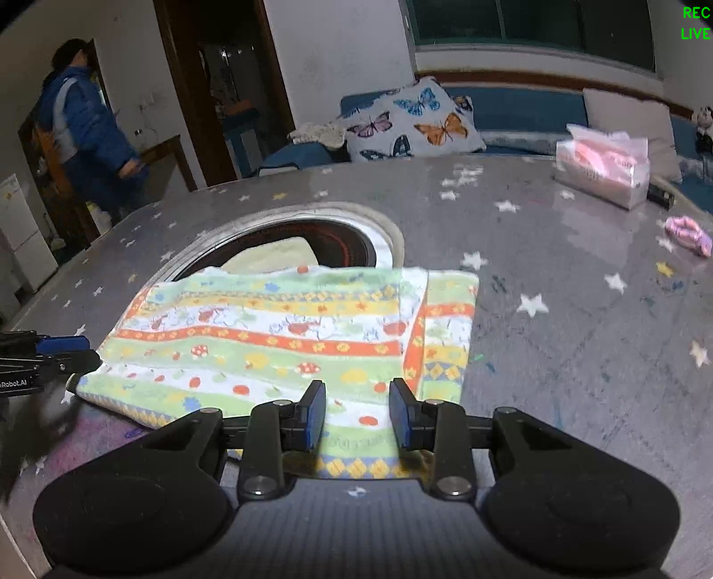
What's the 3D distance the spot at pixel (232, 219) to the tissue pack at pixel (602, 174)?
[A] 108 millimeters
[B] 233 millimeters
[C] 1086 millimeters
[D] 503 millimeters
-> D
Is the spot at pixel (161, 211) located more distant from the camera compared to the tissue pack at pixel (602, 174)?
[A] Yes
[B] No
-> A
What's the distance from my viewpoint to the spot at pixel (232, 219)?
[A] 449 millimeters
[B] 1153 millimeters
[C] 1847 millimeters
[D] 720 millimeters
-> A
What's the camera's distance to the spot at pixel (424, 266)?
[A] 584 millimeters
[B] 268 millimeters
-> B
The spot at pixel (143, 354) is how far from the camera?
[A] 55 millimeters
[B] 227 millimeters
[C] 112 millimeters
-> B
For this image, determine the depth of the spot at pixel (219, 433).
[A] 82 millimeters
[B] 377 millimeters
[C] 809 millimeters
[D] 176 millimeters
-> A
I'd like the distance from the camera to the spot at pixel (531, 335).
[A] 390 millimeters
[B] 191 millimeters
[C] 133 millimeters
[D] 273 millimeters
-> B
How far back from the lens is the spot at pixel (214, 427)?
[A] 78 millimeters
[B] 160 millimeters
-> A
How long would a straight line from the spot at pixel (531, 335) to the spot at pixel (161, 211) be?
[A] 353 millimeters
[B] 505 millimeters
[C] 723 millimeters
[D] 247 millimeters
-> C
